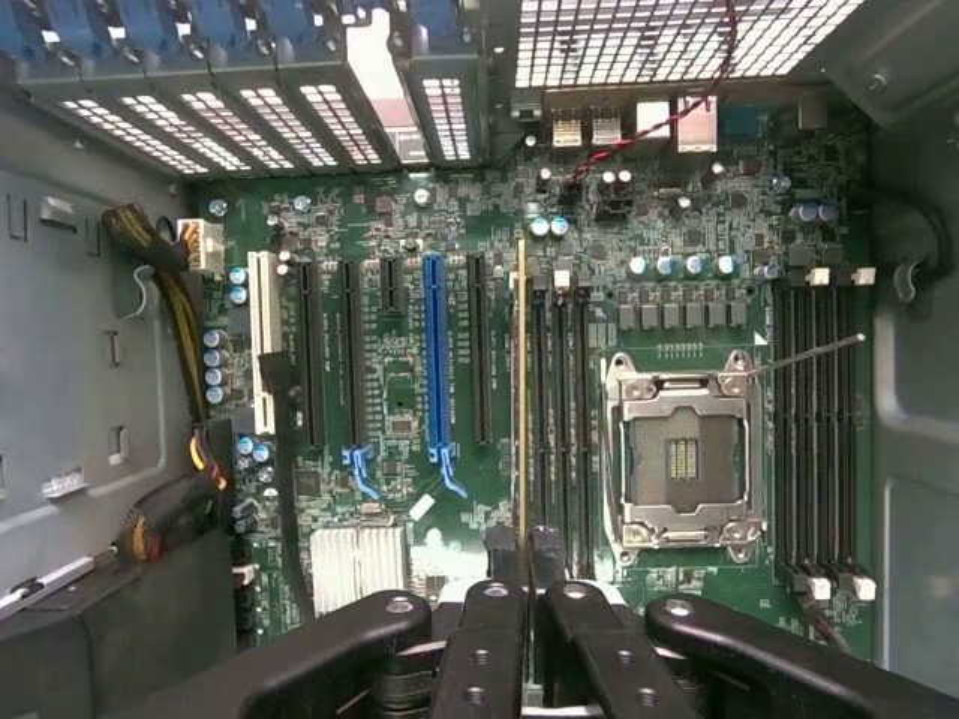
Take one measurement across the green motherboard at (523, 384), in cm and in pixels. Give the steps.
True span ≈ 31.1 cm
Edge pixels: (228, 387), (870, 382)
Span in pixels = √((870 - 228)² + (387 - 382)²) = 642 px
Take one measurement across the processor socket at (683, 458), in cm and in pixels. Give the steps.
True span ≈ 8.3 cm
Edge pixels: (683, 374), (685, 548)
Span in pixels = √((685 - 683)² + (548 - 374)²) = 174 px
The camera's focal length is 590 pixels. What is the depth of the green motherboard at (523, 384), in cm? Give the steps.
Distance = focal length × true span / span in pixels = 590 × 31.1 / 642 = 28.6 cm
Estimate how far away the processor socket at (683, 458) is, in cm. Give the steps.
Distance = focal length × true span / span in pixels = 590 × 8.3 / 174 = 28.1 cm
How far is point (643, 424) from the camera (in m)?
0.281
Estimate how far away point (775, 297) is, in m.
0.277
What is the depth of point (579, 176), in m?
0.259
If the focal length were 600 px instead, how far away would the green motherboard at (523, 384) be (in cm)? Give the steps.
Distance = focal length × true span / span in pixels = 600 × 31.1 / 642 = 29.1 cm
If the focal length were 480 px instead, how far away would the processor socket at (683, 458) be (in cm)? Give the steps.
Distance = focal length × true span / span in pixels = 480 × 8.3 / 174 = 22.9 cm
